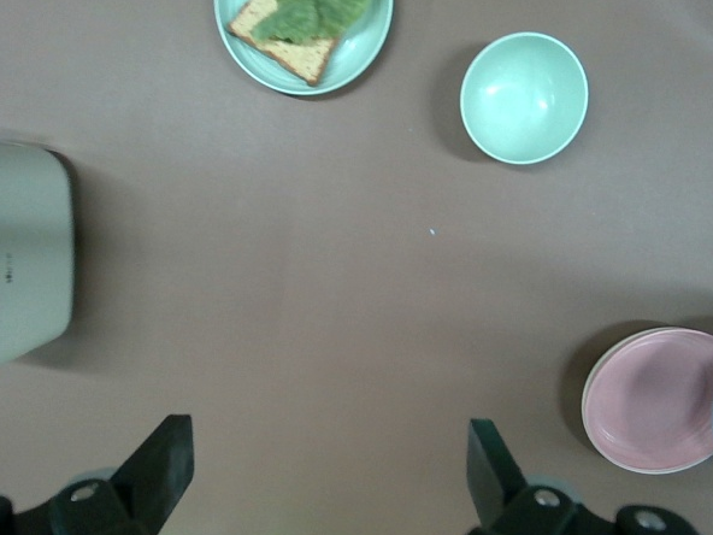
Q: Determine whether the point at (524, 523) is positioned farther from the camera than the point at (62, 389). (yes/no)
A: No
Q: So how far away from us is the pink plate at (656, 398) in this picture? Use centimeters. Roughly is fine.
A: I'd say 59 centimetres.
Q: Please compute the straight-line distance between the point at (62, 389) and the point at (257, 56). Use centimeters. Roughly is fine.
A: Straight line: 52 centimetres.
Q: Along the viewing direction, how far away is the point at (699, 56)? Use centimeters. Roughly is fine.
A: I'd estimate 53 centimetres.
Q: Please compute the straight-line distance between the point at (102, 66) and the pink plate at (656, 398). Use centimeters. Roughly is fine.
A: Roughly 80 centimetres.
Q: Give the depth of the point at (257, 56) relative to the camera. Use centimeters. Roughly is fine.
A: Maybe 55 centimetres.
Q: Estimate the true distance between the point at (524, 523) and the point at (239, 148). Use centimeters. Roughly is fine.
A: ~55 centimetres
